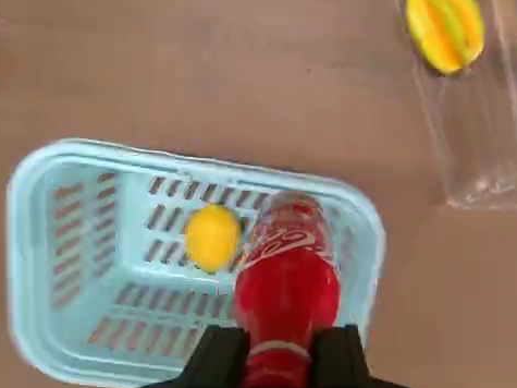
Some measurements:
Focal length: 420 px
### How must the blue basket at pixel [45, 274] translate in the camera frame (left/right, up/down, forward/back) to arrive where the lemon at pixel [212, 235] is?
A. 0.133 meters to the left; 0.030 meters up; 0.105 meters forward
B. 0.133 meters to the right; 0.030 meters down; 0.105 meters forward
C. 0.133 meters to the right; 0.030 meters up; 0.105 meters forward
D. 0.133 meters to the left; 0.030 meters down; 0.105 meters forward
C

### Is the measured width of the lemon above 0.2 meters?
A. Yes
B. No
B

